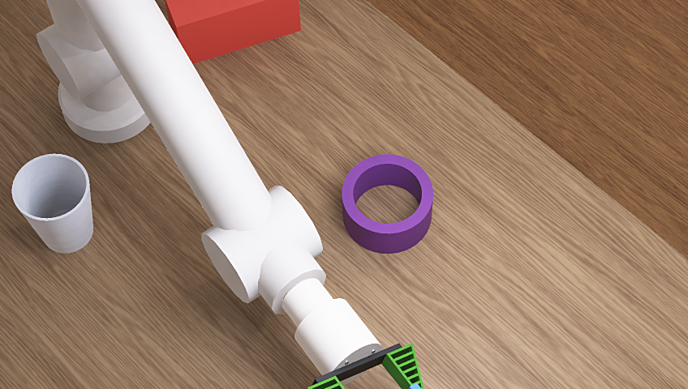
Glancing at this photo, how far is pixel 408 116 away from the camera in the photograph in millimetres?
1696

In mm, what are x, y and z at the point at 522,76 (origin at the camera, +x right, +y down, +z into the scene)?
(352, -233, 2855)

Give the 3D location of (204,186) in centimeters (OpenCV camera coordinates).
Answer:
(-14.1, -0.8, 145.8)

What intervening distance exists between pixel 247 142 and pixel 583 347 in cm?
45.2

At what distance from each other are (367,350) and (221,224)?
199 millimetres

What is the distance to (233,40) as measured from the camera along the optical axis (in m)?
1.728

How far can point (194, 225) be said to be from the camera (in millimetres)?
1629

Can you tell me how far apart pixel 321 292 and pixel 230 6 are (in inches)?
15.94

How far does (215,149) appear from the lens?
1446mm

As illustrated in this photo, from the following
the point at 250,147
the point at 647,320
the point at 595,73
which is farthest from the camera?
the point at 595,73

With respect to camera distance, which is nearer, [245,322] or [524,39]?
[245,322]

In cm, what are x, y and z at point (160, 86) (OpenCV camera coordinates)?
(-18.0, -10.6, 141.9)

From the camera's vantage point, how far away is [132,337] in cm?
156.3

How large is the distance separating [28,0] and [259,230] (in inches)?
20.53

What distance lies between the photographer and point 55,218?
1524mm

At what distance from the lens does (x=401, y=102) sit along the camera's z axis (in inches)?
67.15

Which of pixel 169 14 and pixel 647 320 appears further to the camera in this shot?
pixel 169 14

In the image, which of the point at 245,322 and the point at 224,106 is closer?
the point at 245,322

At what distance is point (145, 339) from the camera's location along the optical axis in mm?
1561

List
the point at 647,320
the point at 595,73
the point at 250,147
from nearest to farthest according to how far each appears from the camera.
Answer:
1. the point at 647,320
2. the point at 250,147
3. the point at 595,73

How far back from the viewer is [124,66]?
1.418 metres

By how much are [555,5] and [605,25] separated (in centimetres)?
11.0

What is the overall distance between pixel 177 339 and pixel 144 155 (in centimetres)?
23.8
